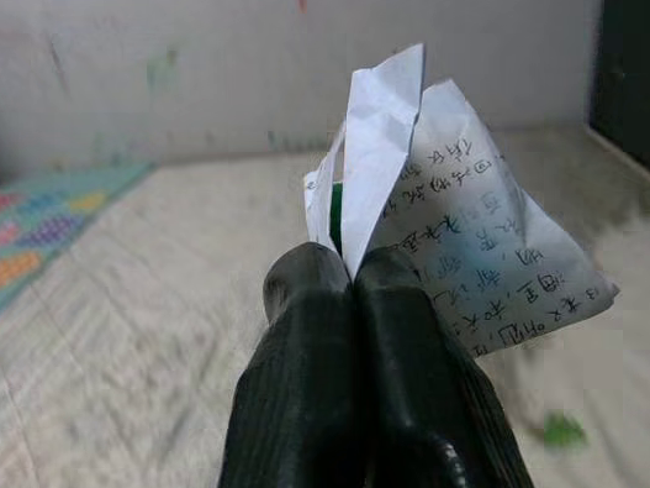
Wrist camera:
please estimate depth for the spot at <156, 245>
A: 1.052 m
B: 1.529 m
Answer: A
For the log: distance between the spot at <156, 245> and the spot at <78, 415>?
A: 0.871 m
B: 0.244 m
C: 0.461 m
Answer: C
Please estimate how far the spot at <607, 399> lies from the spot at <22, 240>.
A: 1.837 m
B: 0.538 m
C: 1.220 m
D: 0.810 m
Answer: C
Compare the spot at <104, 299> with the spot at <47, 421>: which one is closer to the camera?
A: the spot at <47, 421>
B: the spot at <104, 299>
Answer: A
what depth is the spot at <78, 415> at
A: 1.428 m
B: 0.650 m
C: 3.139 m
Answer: B
